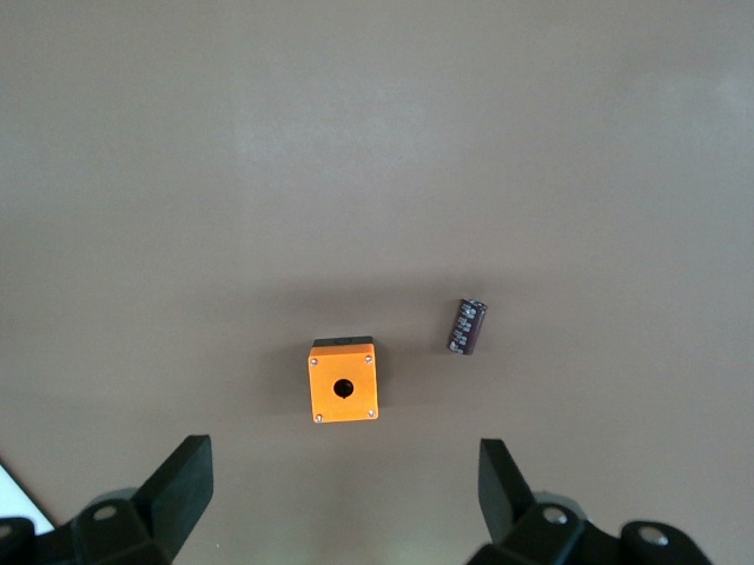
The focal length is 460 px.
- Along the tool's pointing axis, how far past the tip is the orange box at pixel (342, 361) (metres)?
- 0.322 meters.
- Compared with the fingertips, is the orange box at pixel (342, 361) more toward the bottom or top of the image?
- Top.
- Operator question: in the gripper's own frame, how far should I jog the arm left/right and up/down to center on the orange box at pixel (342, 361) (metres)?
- 0.027 meters to the left, 0.061 meters down.
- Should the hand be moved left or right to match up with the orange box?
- Left.
